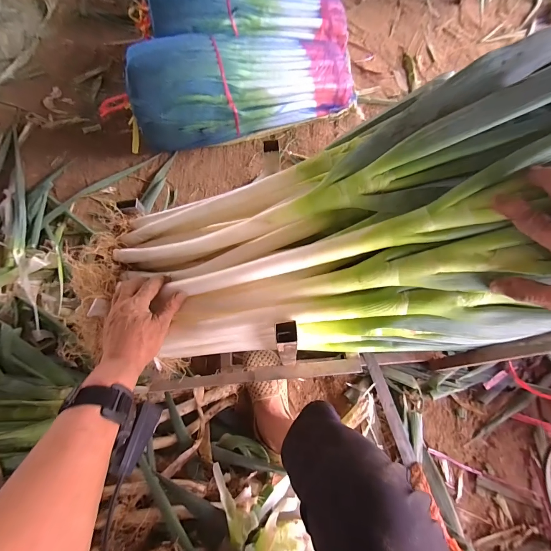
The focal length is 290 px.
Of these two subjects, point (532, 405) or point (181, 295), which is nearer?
point (181, 295)

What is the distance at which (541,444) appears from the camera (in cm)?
65.6

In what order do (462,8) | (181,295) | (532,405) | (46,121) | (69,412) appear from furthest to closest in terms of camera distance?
(462,8), (46,121), (532,405), (181,295), (69,412)

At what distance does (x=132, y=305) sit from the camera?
36.7cm

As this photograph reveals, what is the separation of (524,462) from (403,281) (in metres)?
0.686

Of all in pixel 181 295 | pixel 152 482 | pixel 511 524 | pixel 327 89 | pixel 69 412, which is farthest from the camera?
pixel 327 89

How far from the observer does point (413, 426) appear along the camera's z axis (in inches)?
26.03

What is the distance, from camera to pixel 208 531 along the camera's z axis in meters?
0.530

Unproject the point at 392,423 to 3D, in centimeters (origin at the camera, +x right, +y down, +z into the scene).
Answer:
(27.0, 34.2, 66.3)

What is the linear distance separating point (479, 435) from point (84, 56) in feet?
6.622

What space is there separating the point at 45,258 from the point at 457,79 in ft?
3.265

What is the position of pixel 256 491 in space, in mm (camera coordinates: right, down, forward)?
(-35, 409, 544)

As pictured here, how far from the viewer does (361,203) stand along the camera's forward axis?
332 mm

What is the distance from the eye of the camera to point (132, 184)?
1007mm

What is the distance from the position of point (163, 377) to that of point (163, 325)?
0.738 ft

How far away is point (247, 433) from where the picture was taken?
649mm

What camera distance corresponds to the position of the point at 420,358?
2.321ft

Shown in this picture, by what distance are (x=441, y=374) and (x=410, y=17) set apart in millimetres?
1591

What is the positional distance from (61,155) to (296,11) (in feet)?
3.261

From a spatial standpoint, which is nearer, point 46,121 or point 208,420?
point 208,420

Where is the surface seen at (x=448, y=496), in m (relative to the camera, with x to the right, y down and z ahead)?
(0.377, 0.483, 0.628)

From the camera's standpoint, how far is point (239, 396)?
0.673 metres

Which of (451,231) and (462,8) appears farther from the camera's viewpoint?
(462,8)
